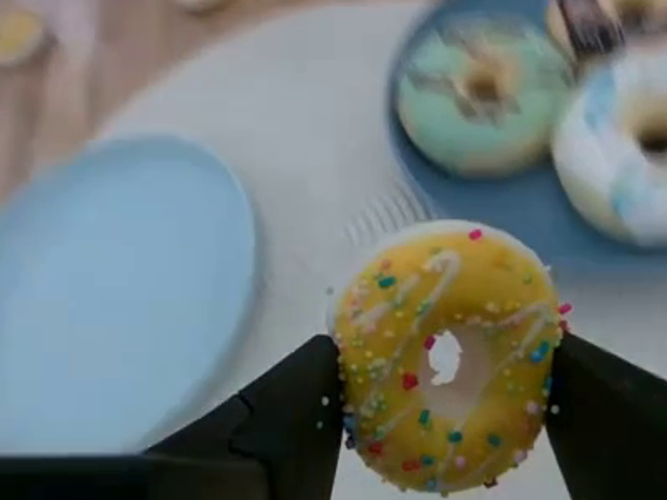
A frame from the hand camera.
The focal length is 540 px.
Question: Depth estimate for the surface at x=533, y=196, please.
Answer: 23 centimeters.

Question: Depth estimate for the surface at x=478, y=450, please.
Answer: 9 centimeters.

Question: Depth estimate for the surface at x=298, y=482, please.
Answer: 7 centimeters.

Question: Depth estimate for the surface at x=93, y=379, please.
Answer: 28 centimeters.

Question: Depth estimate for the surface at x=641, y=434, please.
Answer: 6 centimeters.

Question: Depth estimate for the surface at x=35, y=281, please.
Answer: 32 centimeters.

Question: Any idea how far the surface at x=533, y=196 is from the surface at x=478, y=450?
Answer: 17 centimeters.

